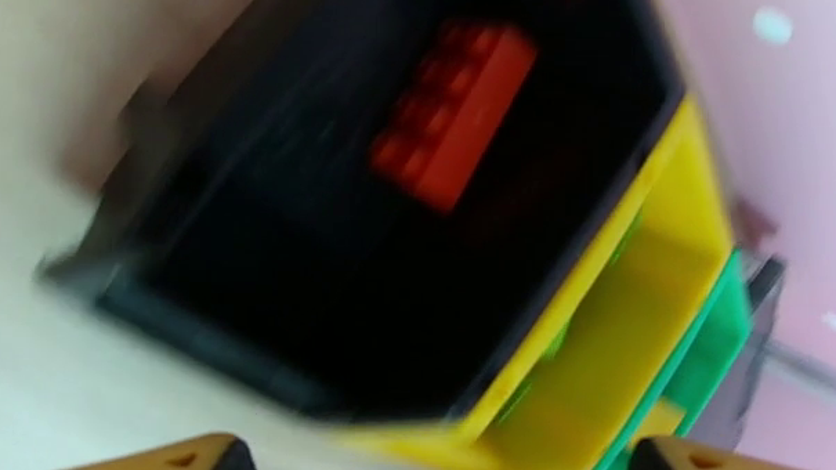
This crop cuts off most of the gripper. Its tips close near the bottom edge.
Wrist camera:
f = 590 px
Relative to the jaws, the side-to-side position of the black bin near (227, 331) is 62 millimetres left.
Measured from the camera, the yellow bin near (654, 285) is 280 millimetres away.
The range from the camera to the black bin near (227, 331) is 154 millimetres.
The horizontal offset in the image from the tool tip to the yellow bin near (654, 285) is 109 millimetres right.
